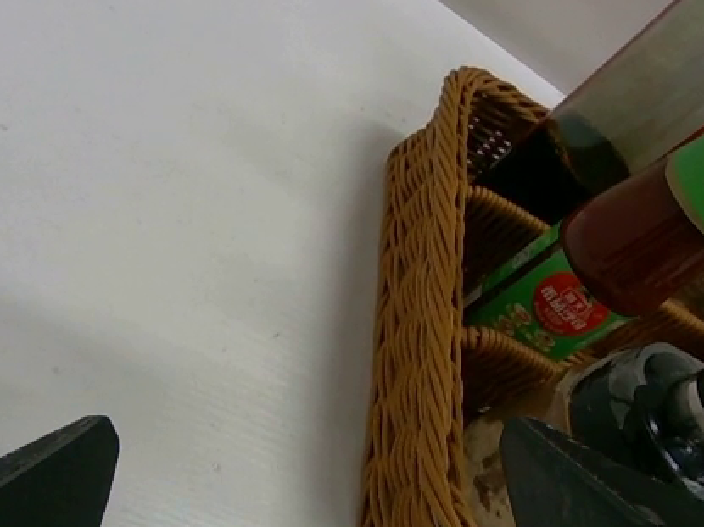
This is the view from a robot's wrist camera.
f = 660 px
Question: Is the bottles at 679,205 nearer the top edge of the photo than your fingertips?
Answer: Yes.

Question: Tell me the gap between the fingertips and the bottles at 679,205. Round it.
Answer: 17 cm in a straight line.

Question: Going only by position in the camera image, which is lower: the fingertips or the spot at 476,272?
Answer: The fingertips are lower in the camera image.

